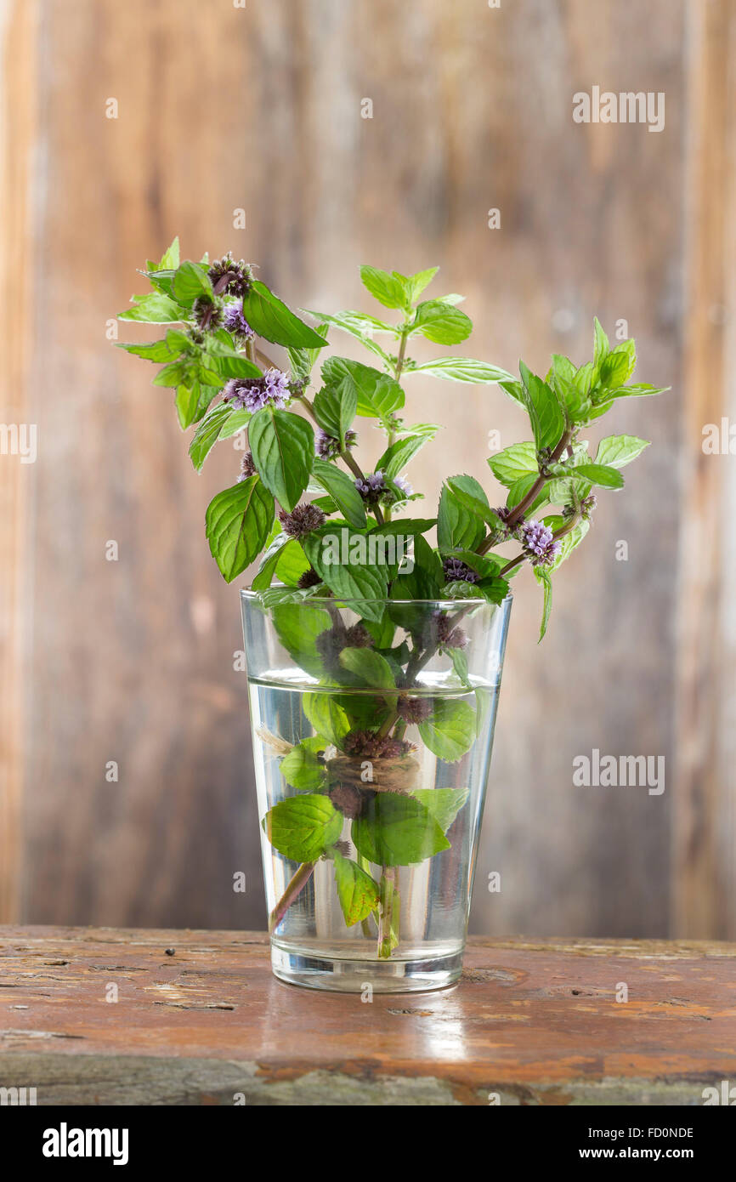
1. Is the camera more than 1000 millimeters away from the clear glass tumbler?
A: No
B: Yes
A: No
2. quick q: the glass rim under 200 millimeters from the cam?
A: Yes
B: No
B: No
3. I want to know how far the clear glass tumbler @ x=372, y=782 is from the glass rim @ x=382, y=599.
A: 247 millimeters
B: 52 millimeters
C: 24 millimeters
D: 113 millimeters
B: 52 millimeters
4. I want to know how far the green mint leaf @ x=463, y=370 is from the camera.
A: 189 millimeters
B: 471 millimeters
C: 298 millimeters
B: 471 millimeters
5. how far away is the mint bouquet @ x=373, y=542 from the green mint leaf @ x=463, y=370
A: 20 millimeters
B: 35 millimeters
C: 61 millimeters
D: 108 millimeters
C: 61 millimeters
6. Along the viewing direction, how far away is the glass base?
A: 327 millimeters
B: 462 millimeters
B: 462 millimeters
